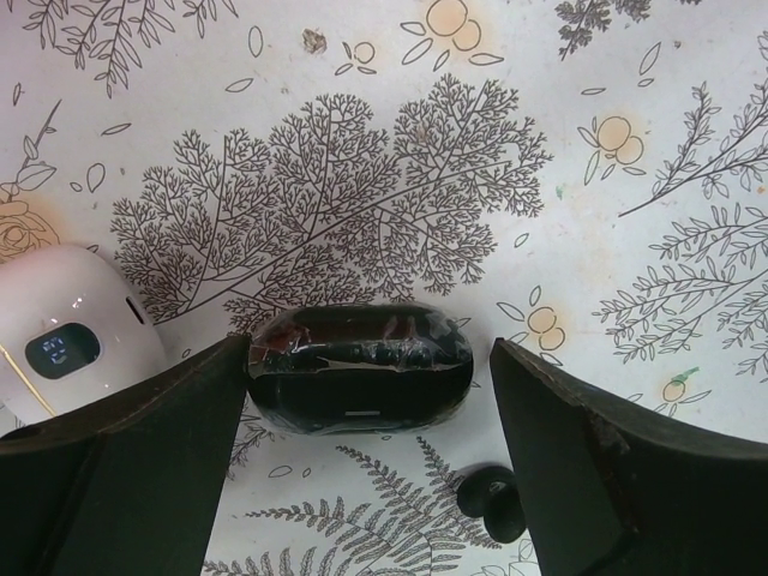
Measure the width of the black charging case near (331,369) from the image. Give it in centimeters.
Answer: 4 centimeters
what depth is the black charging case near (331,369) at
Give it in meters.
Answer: 0.13 meters
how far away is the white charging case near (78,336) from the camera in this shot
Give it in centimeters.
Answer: 12 centimeters
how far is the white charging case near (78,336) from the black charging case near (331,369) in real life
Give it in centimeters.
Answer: 7 centimeters
